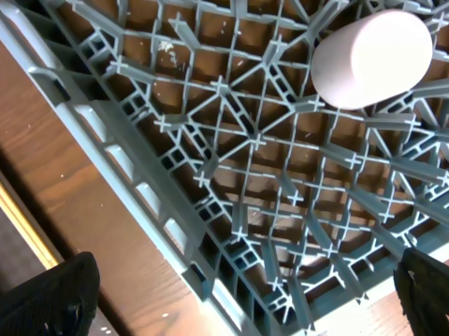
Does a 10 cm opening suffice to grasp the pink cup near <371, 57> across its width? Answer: yes
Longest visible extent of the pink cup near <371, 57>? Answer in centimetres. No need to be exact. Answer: 9 cm
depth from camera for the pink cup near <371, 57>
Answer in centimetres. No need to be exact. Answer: 21 cm
